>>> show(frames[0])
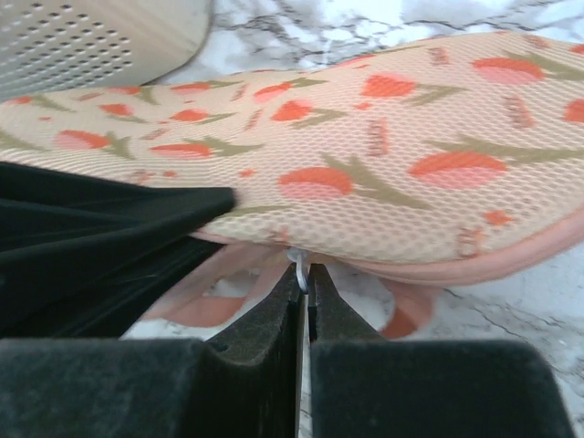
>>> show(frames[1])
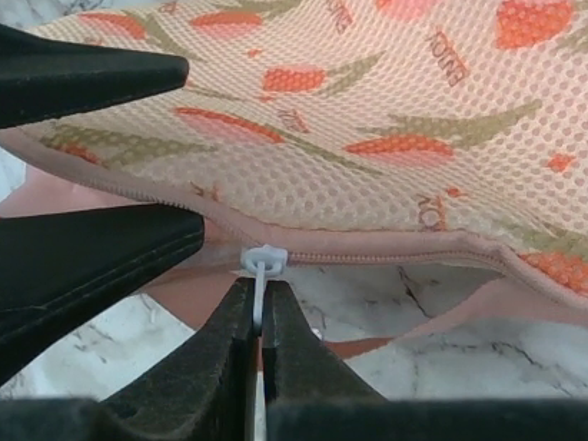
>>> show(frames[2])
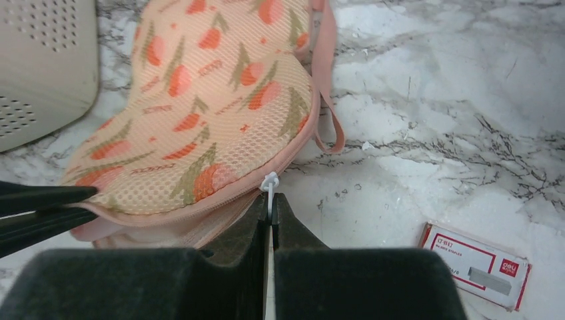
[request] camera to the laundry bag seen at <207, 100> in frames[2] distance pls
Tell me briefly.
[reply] Depth: 21.9 cm.
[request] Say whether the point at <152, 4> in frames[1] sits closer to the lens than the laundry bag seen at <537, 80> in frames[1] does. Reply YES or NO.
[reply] NO
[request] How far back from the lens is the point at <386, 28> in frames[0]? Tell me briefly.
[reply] That's 25.8 cm.
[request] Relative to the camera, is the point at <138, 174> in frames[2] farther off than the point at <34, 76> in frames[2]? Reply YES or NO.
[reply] NO
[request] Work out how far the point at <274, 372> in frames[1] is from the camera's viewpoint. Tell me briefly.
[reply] The depth is 9.0 cm.
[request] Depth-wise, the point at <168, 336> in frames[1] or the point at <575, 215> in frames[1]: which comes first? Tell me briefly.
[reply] The nearer one is the point at <575, 215> in frames[1].
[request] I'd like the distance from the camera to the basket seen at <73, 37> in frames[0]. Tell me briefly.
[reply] The camera is 27.3 cm from the basket seen at <73, 37> in frames[0].
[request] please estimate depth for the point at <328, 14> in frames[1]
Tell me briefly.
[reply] 21.7 cm, roughly.
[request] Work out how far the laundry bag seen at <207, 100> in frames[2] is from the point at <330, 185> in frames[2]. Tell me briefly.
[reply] It comes to 12.6 cm.
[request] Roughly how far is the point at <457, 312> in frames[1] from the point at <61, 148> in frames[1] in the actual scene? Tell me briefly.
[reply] The distance is about 15.6 cm.
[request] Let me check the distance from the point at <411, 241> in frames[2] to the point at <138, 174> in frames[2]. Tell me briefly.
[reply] Straight line: 20.7 cm.
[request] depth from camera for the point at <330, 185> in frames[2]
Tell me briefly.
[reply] About 25.6 cm from the camera.
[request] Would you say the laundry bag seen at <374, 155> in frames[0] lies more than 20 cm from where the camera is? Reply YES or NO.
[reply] NO
